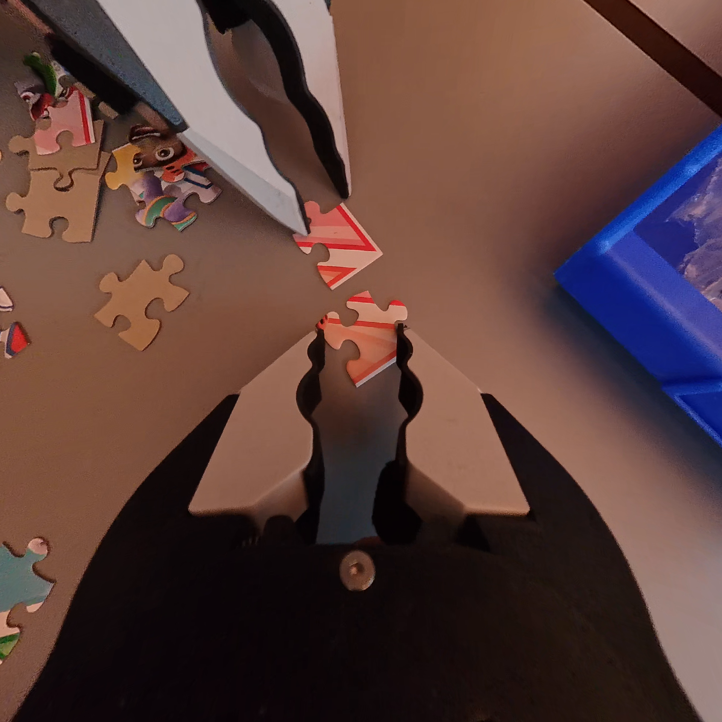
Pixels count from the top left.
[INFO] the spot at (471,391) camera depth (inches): 3.7
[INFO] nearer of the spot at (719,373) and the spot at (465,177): spot at (719,373)
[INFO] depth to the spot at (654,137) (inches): 6.6
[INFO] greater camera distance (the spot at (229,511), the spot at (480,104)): spot at (480,104)
